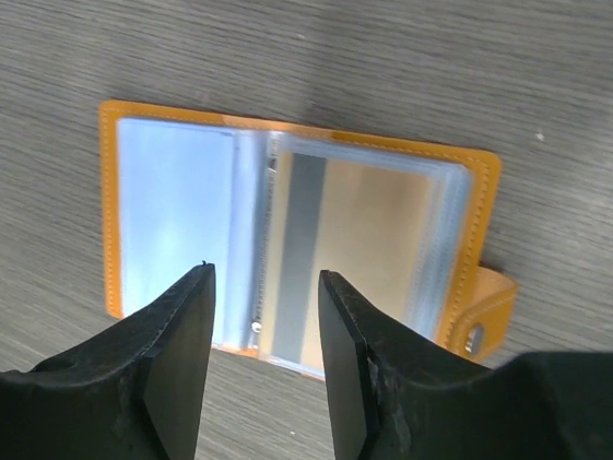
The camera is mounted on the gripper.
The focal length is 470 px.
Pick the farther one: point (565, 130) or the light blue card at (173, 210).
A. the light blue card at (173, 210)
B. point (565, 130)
A
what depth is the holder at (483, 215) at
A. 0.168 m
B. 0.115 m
A
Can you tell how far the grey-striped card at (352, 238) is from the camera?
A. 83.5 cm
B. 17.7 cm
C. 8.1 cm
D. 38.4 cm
B
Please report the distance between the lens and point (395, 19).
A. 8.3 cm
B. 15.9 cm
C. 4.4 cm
B
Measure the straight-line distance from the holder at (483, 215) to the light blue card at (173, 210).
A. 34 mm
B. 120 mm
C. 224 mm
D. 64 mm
B
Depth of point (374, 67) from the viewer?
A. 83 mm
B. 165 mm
B
